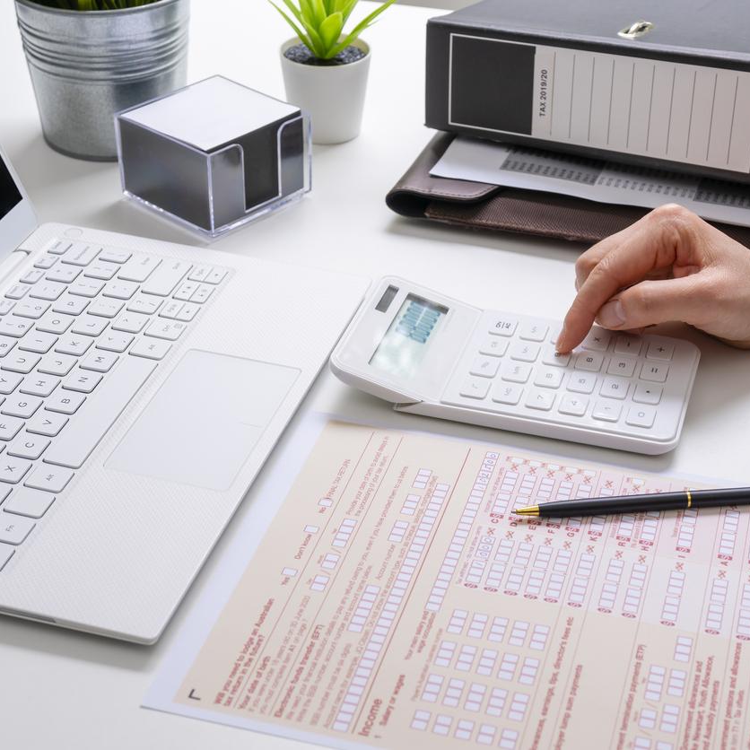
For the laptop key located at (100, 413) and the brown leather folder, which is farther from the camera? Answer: the brown leather folder
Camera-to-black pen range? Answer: 824 mm
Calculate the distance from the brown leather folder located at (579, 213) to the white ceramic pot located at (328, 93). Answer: 197 mm
